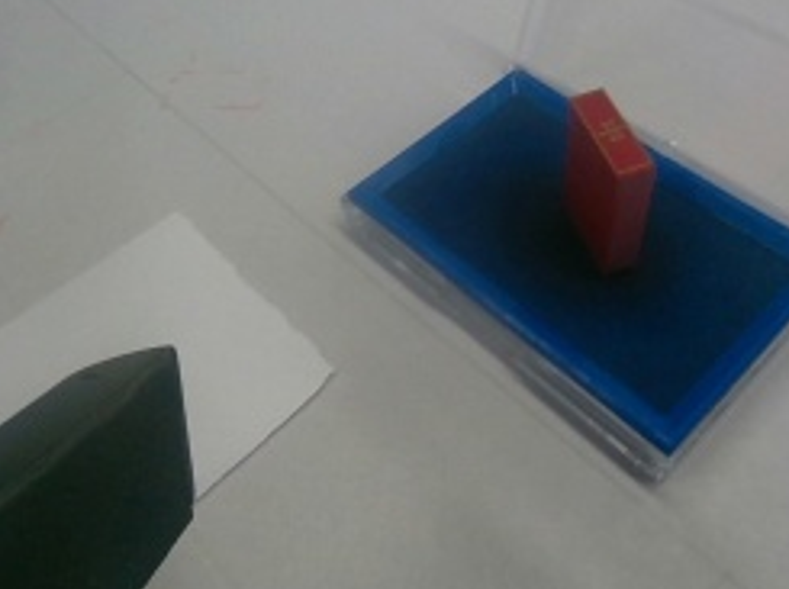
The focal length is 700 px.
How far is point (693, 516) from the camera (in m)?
0.19
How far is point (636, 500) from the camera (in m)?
0.19
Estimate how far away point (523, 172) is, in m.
0.23
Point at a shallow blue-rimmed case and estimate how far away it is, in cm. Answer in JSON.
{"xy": [545, 342], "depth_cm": 20.0}
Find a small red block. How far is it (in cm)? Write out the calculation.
Position in the image: (610, 178)
Endpoints: (610, 94), (610, 271)
Size in the image = 271 - 94 = 177 px
Physical size ≈ 5.0 cm
Depth = focal length × physical size / size in the image = 700 × 5.0 / 177 = 19.8 cm
